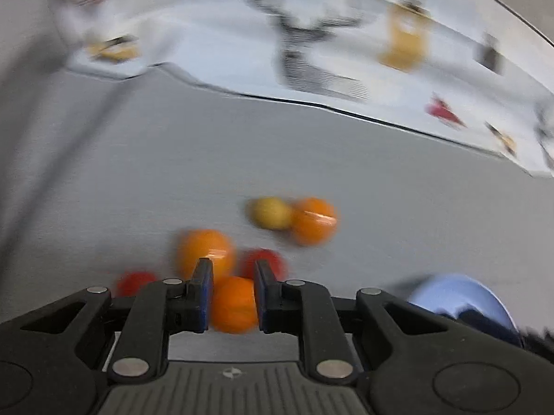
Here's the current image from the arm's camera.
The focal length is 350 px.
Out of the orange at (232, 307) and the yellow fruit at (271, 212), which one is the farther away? the yellow fruit
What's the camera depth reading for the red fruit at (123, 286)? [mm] approximately 203mm
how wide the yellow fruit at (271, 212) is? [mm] approximately 32mm
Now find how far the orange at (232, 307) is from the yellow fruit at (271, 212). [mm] approximately 86mm
